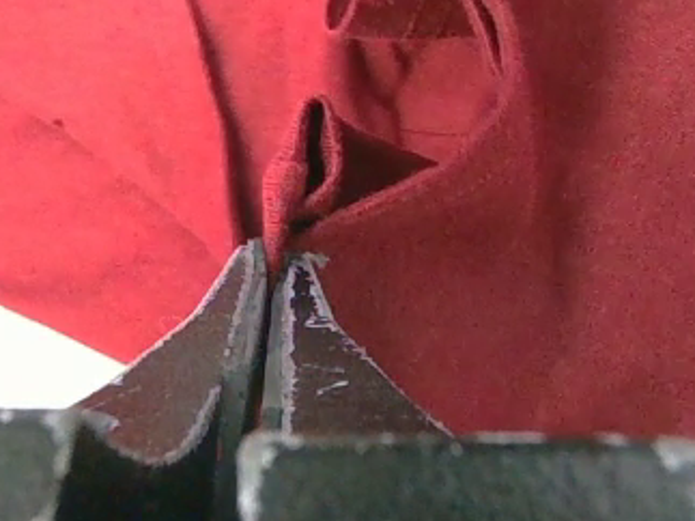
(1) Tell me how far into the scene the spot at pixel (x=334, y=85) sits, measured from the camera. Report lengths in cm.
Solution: 23.6 cm
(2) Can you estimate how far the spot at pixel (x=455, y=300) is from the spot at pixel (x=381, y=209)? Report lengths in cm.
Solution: 3.9 cm
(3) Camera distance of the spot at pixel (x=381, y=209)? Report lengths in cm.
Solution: 14.1 cm
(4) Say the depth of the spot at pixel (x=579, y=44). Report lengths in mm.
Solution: 175 mm
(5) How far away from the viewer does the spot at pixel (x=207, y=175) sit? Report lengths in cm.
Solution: 26.0 cm
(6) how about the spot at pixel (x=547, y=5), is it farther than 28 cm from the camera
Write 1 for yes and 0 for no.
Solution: 0
